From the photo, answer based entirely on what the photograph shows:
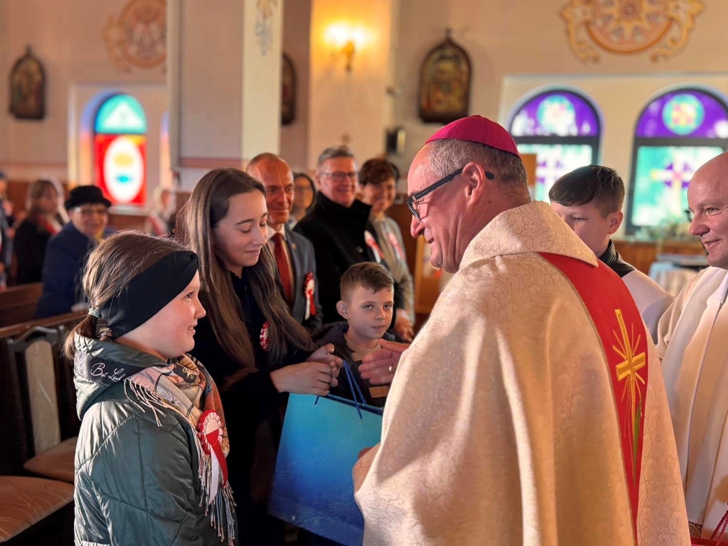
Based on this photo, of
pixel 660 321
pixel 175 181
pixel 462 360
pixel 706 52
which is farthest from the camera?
pixel 706 52

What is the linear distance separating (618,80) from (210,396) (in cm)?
937

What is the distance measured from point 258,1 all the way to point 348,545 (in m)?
5.48

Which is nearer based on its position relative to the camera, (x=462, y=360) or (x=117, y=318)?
(x=462, y=360)

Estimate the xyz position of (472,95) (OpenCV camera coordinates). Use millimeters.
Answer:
(1548, -2538, 10134)

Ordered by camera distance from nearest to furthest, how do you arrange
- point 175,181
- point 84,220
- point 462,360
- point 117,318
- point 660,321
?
point 462,360 < point 117,318 < point 660,321 < point 84,220 < point 175,181

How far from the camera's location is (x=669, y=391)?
7.28ft

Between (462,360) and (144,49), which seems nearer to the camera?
(462,360)

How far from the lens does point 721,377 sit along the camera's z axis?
212cm

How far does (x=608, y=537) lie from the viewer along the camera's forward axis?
146 cm

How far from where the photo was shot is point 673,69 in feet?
31.2

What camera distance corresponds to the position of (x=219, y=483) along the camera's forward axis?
1799 millimetres

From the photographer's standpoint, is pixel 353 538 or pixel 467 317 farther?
pixel 353 538

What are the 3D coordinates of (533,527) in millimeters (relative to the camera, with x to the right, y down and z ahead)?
(319, 482, 1352)

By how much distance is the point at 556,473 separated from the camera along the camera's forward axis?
1.46 m

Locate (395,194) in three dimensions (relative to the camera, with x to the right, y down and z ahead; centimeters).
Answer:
(22, -56, 506)

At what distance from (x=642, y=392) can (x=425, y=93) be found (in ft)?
29.7

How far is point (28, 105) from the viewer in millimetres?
11251

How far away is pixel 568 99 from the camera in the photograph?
403 inches

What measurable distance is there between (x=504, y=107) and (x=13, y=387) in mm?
8495

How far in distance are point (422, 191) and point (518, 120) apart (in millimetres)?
9314

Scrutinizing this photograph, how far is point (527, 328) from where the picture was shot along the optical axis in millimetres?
1392

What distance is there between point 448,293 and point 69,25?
38.2ft
